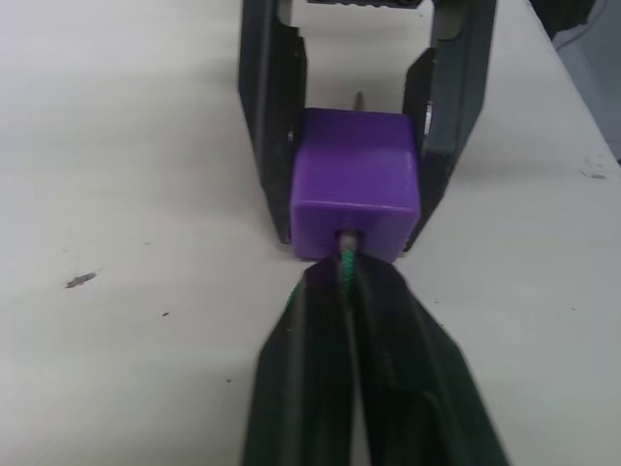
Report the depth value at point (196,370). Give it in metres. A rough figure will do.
0.09
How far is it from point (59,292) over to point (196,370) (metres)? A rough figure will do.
0.04
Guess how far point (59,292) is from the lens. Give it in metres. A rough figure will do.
0.10
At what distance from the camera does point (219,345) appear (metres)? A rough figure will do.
0.09
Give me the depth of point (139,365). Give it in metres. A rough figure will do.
0.09
